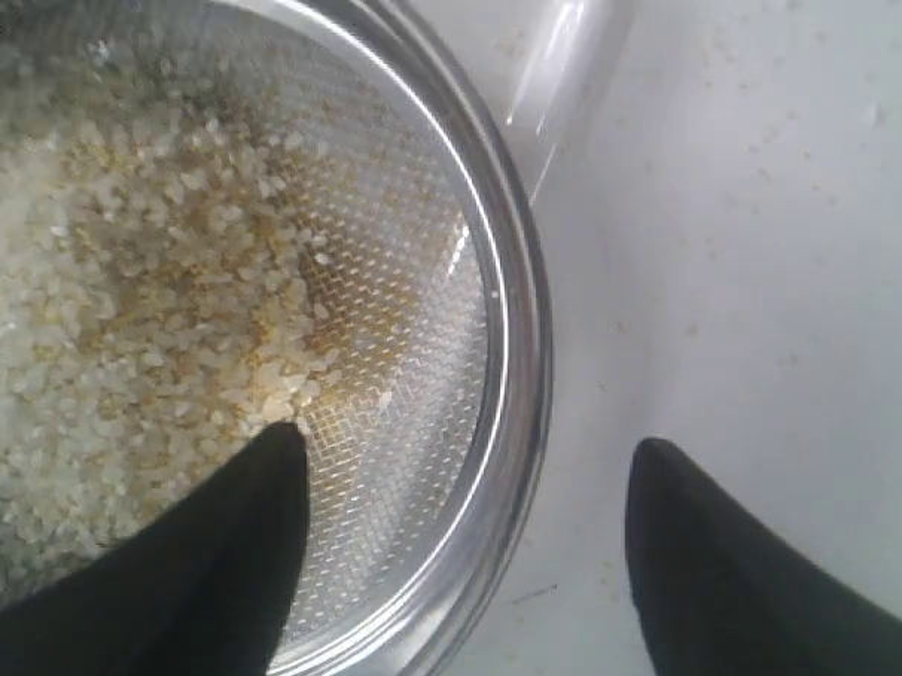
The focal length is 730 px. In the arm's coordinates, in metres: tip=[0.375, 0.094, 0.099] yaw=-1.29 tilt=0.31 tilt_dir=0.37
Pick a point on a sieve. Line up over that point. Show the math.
Sieve: at (427, 431)
Going straight down, the gripper lands at: (476, 425)
Offset right in the picture ≈ -0.014 m
Offset up in the picture ≈ -0.002 m
Picture right, in the arm's axes = (cos(yaw), sin(yaw)) = (cos(-1.29), sin(-1.29)) = (0.277, -0.961)
Picture up, in the arm's axes = (-sin(yaw), cos(yaw)) = (0.961, 0.277)
Move = offset right × picture right + offset up × picture up = -0.014 × (0.277, -0.961) + (-0.002) × (0.961, 0.277) = (-0.006, 0.013) m
Target = tip + move = (0.375, 0.094) + (-0.006, 0.013) = (0.369, 0.107) m
Distance to move = √((-0.006)² + 0.013²) = 0.014 m
Lined up before moving (within 0.02 m)? 0.014 < 0.02, so yes
